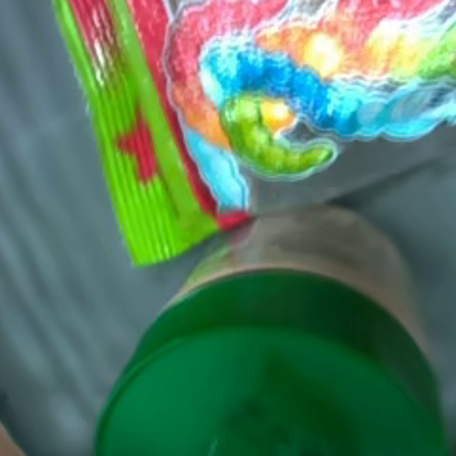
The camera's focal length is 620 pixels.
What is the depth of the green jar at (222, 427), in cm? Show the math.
Physical size ≈ 6.2 cm
Edge pixels: (97, 452), (435, 387)
Apparent size = √((435 - 97)² + (452 - 387)²) = 344 px
Distance from the camera = focal length × physical size / apparent size = 620 × 6.2 / 344 = 11.2 cm
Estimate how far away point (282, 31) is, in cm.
12.5
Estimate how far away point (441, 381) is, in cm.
18.5
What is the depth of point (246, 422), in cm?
10.6
